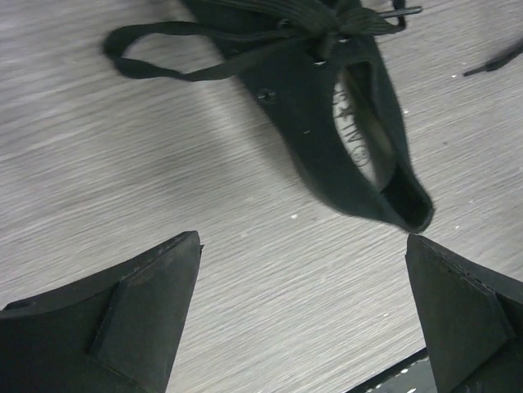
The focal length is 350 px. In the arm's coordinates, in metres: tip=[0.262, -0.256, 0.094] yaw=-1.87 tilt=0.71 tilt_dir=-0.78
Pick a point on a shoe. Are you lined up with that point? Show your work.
Shoe: at (297, 47)
Going straight down, the gripper lands at: (256, 197)
Offset right in the image ~ 0.008 m
Offset up in the image ~ 0.080 m
Image right, in the arm's axes = (cos(yaw), sin(yaw)) = (cos(-1.87), sin(-1.87)) = (-0.295, -0.956)
Image up, in the arm's axes = (-sin(yaw), cos(yaw)) = (0.956, -0.295)
Move = offset right * image right + offset up * image up = 0.008 * (-0.295, -0.956) + 0.080 * (0.956, -0.295) = (0.074, -0.031) m
Target = tip + move = (0.262, -0.256) + (0.074, -0.031) = (0.336, -0.287) m
Length of the move = sqrt(0.074**2 + (-0.031)**2) = 0.080 m
Lined up (within 0.02 m)? 0.080 >= 0.02, so no
